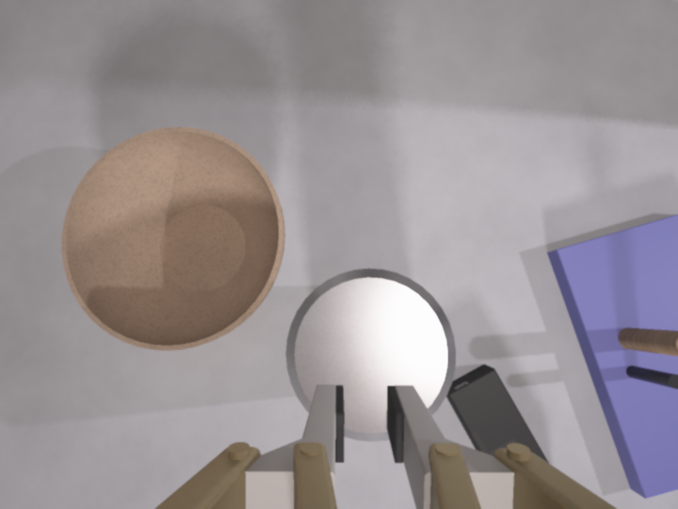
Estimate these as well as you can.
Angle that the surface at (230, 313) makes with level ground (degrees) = 55
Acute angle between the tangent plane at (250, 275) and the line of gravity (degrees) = 47
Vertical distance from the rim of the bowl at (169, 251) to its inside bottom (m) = 0.050
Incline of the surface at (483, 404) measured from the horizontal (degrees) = 0
